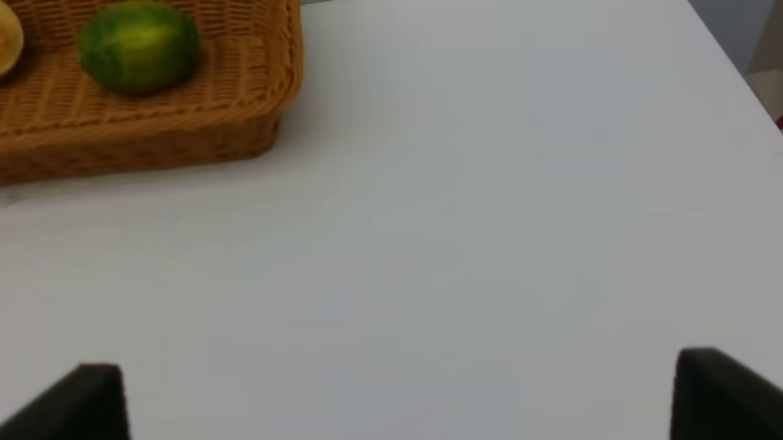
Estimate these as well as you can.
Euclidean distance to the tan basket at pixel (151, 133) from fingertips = 15.6 in
